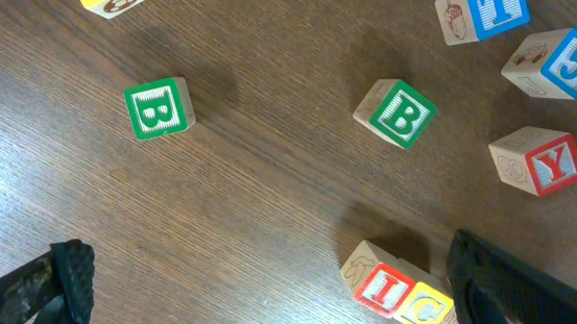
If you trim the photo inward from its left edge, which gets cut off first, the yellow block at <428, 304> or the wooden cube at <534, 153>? the yellow block
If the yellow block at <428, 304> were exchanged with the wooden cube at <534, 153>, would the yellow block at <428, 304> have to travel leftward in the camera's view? no
